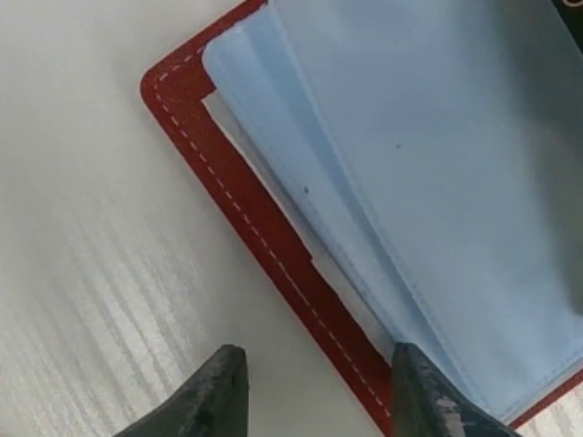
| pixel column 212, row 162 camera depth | 149 millimeters. |
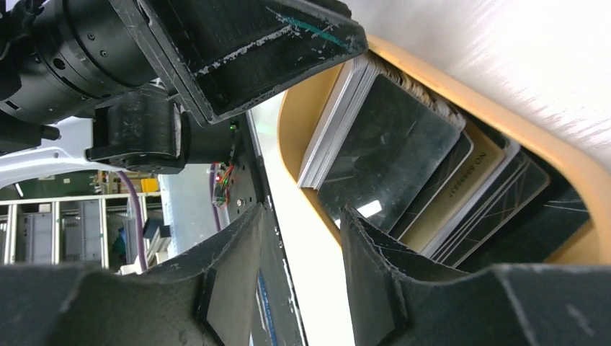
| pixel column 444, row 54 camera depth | 166 millimeters. |
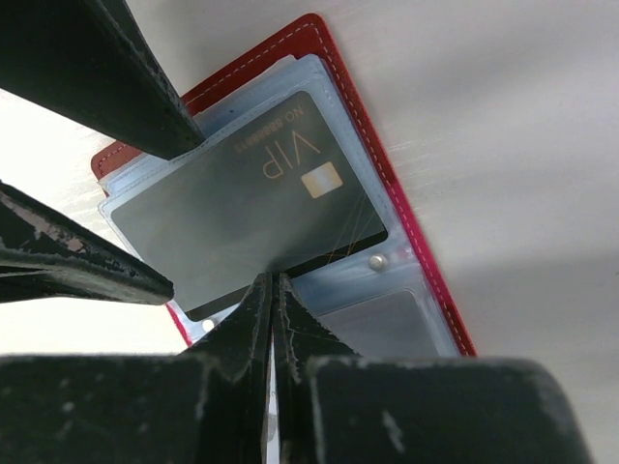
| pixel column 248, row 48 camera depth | 136 millimeters. |
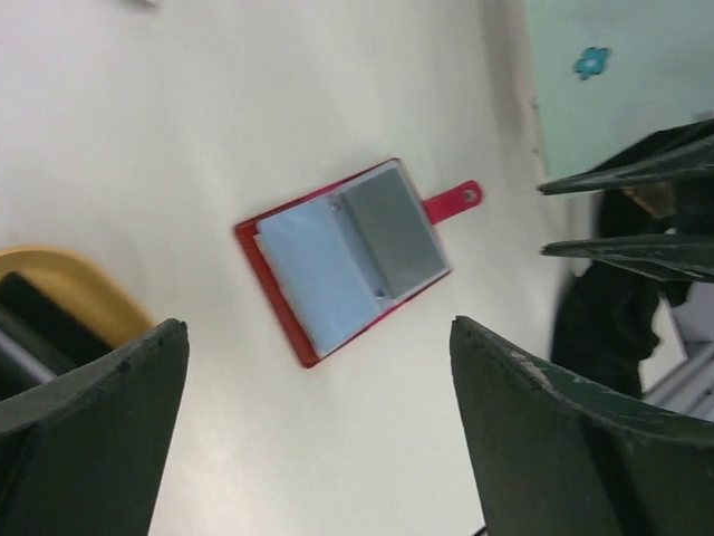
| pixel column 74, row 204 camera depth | 255 millimeters. |
